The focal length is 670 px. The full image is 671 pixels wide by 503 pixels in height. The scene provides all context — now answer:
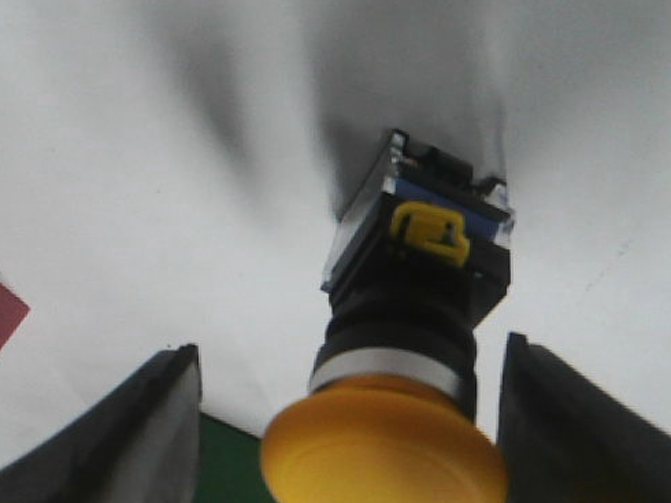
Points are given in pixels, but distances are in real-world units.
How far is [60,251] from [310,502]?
11.2cm

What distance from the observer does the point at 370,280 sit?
0.122 metres

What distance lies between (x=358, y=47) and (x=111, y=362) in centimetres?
13.1

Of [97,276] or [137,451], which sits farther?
[97,276]

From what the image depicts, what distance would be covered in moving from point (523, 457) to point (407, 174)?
2.11 inches

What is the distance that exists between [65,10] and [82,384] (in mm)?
126

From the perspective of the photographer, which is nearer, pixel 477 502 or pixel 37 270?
pixel 477 502

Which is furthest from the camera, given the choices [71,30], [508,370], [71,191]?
[71,191]

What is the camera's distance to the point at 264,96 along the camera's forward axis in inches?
5.51

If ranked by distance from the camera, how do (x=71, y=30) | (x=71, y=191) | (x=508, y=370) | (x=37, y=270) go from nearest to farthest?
1. (x=508, y=370)
2. (x=71, y=30)
3. (x=71, y=191)
4. (x=37, y=270)

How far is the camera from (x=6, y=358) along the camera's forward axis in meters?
0.218

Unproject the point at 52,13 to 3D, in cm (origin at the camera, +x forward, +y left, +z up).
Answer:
(13.7, 5.7, 4.8)

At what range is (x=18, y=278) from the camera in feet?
0.627

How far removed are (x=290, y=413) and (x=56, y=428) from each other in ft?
0.568

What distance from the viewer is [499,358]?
0.581ft

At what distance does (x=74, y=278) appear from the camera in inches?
7.38

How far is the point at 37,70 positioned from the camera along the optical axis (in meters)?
0.146

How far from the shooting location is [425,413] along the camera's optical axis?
9.1 centimetres

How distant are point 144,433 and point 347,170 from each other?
0.248 feet

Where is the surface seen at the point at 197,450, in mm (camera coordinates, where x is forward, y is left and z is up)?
(119, 24, -35)

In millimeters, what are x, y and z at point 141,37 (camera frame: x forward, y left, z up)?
(136, 39, 43)

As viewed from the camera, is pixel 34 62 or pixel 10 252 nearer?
pixel 34 62

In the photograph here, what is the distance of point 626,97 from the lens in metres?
0.126
